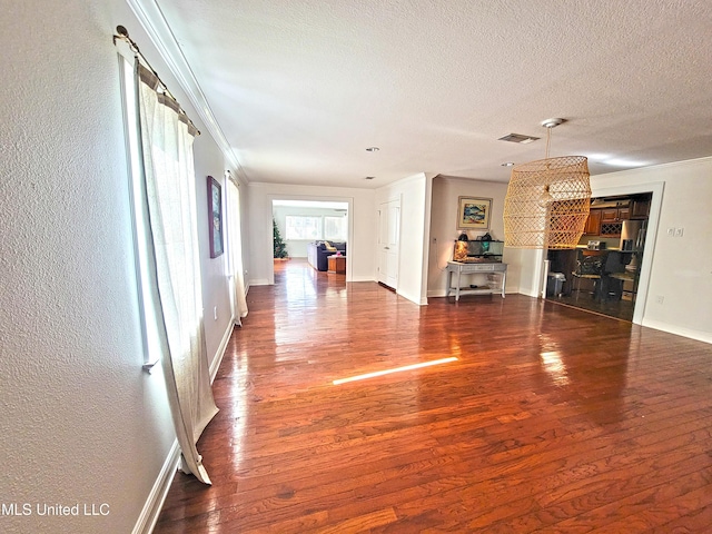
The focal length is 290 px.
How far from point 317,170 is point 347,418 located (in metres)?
3.99

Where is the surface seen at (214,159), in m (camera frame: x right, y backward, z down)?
(-1.43, -2.97, -1.08)

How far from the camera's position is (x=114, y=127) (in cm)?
116

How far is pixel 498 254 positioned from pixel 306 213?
8.13m

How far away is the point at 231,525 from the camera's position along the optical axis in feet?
4.42

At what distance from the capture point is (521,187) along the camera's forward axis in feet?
7.75

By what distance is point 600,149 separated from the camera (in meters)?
3.36

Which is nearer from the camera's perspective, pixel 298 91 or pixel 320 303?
pixel 298 91

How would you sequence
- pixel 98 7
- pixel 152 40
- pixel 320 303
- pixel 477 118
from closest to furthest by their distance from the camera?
pixel 98 7 < pixel 152 40 < pixel 477 118 < pixel 320 303

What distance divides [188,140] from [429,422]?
8.17 ft

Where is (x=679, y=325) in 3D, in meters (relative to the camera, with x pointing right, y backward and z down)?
(4.35, -3.96, 0.79)

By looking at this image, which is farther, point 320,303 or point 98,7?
point 320,303

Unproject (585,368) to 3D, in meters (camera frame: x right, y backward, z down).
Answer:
(2.27, -2.91, 1.01)

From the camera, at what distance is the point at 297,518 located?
4.54 feet

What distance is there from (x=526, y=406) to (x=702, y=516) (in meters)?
0.93

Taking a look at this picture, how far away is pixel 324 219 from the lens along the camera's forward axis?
12469 millimetres

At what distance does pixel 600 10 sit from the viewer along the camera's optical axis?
1.29 meters

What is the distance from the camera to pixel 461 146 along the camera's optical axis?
11.1 ft

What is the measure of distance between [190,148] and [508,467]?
2.75 metres

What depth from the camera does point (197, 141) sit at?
7.75ft

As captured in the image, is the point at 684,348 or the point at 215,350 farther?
the point at 684,348

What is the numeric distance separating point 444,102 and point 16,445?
2.70 meters

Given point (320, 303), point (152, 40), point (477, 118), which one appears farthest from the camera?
point (320, 303)
